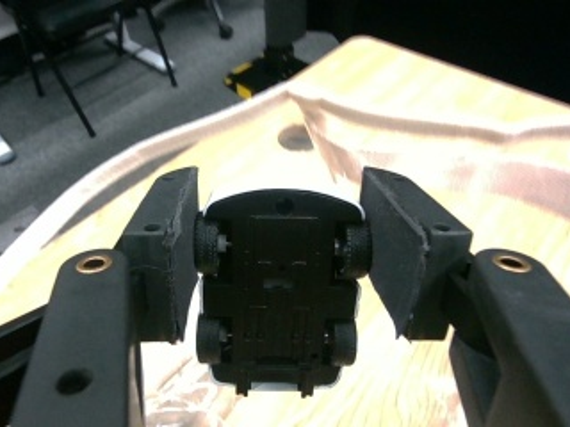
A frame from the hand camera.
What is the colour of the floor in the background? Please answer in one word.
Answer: Grey
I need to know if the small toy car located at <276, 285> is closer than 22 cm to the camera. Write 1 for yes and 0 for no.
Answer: 1
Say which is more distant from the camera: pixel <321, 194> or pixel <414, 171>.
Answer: pixel <414, 171>
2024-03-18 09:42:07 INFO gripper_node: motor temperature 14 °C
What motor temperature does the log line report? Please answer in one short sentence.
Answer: The log line reports a motor temperature of 14 °C.
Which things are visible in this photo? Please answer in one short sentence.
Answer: A toy vehicle, two gripper fingers, a wooden table, a strip of translucent material, a carpeted floor and chair legs are visible.
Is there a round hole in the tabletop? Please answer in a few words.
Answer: Yes, there is one.
